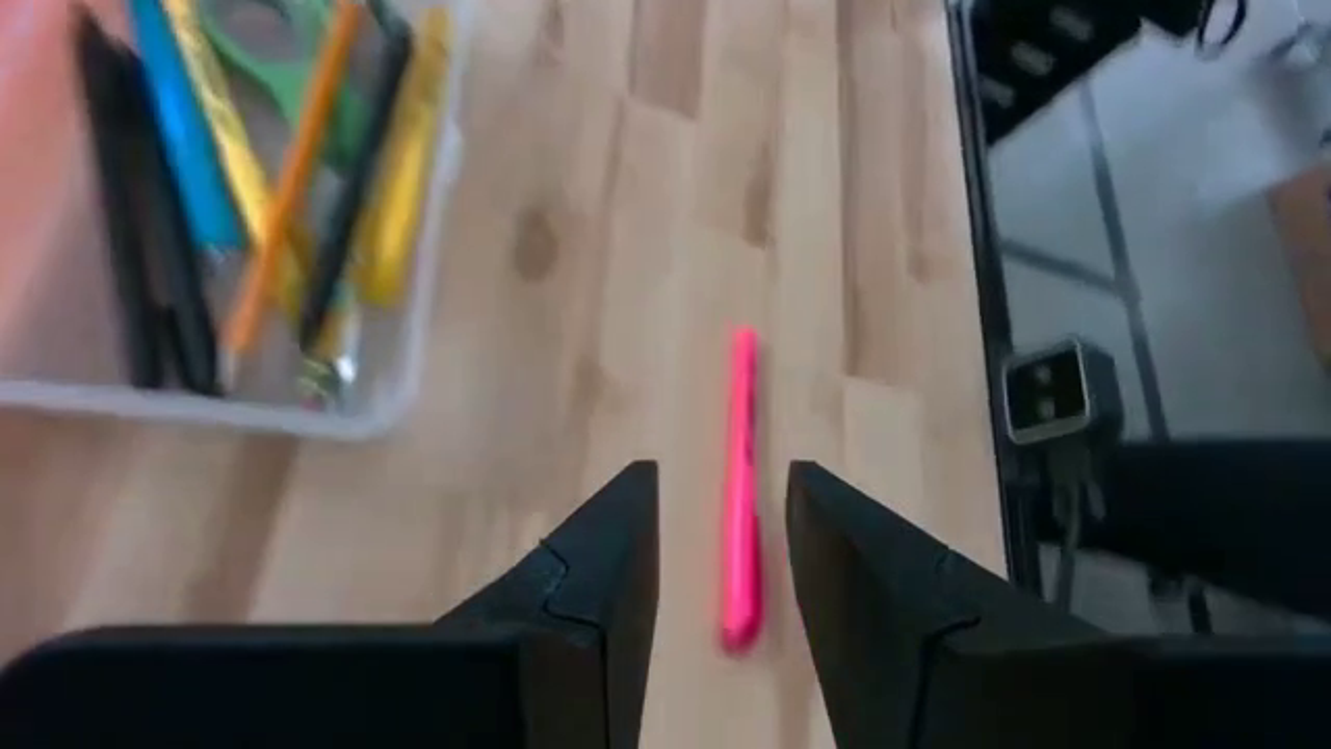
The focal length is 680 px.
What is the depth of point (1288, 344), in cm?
248.2
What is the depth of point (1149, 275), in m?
2.284
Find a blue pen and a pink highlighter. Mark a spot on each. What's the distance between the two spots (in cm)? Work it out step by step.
Blue pen: at (192, 148), depth ≈ 23.4 cm
Pink highlighter: at (741, 581), depth ≈ 27.2 cm
Gap in the image plane ≈ 25.5 cm
Depth gap = 27.2 − 23.4 = 3.8 cm
Straight-line distance = √(gap in the image plane² + depth gap²) = √(25.5² + 3.8²) = 25.8 cm
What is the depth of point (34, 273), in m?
0.214
